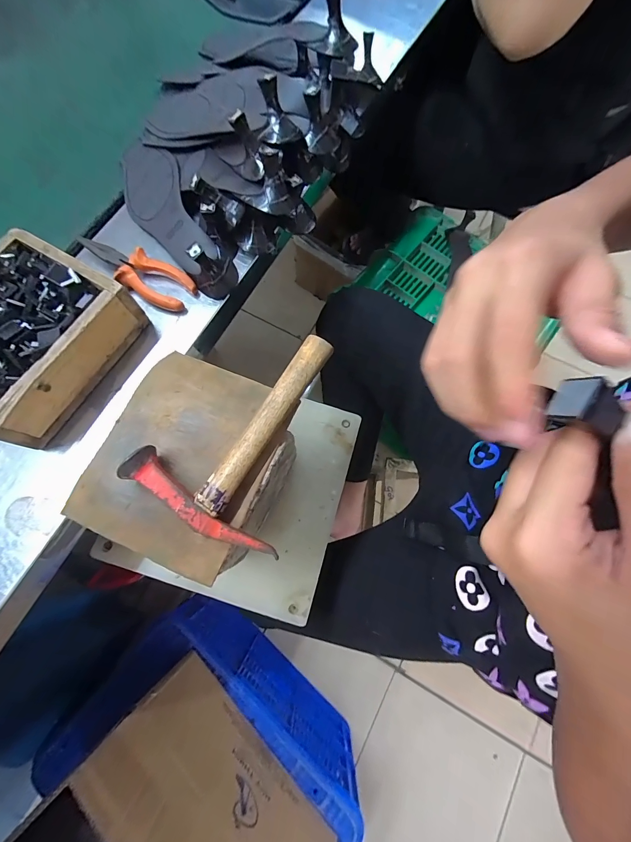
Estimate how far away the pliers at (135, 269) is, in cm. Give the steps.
Opposite edges: (78, 240), (184, 304)
Actual span across the view ≈ 14.7 cm
Apparent span = √((184 - 78)² + (304 - 240)²) = 124 px
Focal length ≈ 330 px
Distance = focal length × actual span / apparent span = 330 × 14.7 / 124 = 39.1 cm
